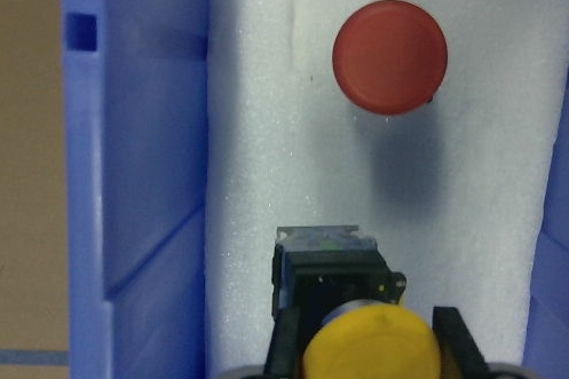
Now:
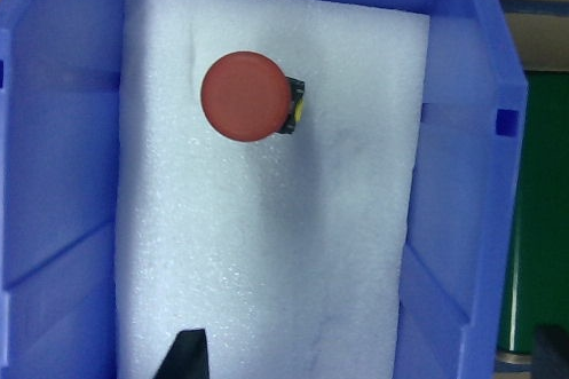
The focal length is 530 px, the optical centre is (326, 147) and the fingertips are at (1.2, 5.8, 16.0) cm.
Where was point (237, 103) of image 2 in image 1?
[381, 66]
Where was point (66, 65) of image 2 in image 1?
[157, 26]
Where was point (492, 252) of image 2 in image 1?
out of view
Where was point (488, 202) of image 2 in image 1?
out of view
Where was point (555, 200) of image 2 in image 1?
out of view
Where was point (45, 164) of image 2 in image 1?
[140, 145]
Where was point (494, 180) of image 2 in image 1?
out of view
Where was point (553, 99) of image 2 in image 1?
out of view
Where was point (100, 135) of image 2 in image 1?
[189, 111]
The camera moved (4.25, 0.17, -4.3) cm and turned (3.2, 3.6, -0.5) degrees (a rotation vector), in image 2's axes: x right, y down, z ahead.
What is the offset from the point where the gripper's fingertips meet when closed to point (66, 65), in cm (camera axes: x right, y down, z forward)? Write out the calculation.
In image 1: (157, 26)
Lens distortion: small
With the camera's turn undone = (157, 26) rotated by (-3.2, -3.6, 0.5) degrees = (123, 53)
Disparity in x = 123 - 66 = 57 px
Pixels from centre = 123 - 326 = -203 px
Depth = (focal length * move right - pixels from centre * move ahead) / disparity = (530 * 4.25 - (-203) * (-4.3)) / 57 = (2252.5 - 872.9) / 57 = 1379.6 / 57 = 24.2 cm
Right of the camera = (x - centre x) * depth / focal length = (66 - 326) * 24.2 / 530 = -11.9 cm
Down from the camera = (y - centre y) * depth / focal length = (65 - 147) * 24.2 / 530 = -3.7 cm
From the fingertips = (right, down, depth) - fingertips = (-11.9, -3.7, 24.2) - (1.2, 5.8, 16.0) = (-13.1, -9.5, 8.2) cm
Would closing now pinch that exact spot? no
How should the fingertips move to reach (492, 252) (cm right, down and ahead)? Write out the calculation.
In image 1: out of view, so can't triangulate
Depth by eye: about 20.9 cm
Right of the camera = (x - centre x) * depth / focal length = (492 - 326) * 20.9 / 530 = 6.5 cm
Down from the camera = (y - centre y) * depth / focal length = (252 - 147) * 20.9 / 530 = 4.1 cm
From the fingertips = (right, down, depth) - fingertips = (6.5, 4.1, 20.9) - (1.2, 5.8, 16.0) = (5.3, -1.7, 4.9) cm
Would closing now pinch that exact spot? no
